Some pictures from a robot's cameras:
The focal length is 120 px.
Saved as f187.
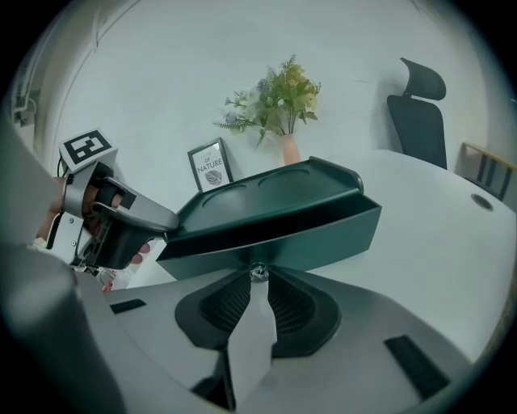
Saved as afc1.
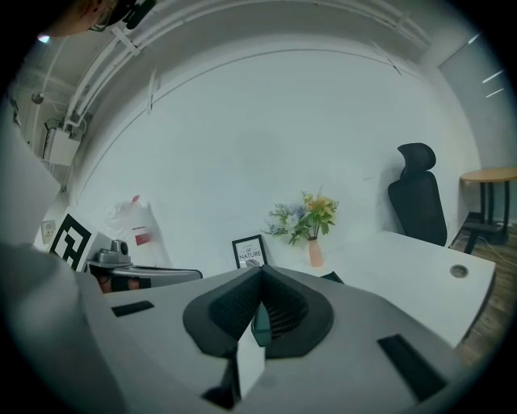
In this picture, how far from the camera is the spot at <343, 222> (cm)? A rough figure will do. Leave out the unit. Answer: 54
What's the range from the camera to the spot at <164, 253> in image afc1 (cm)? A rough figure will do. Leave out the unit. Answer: 65
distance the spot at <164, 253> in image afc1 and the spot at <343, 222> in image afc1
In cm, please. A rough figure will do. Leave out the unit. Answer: 108
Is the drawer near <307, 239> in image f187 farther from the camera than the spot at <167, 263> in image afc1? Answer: No.
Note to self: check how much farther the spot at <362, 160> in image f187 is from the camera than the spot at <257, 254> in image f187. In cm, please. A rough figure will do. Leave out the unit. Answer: 25
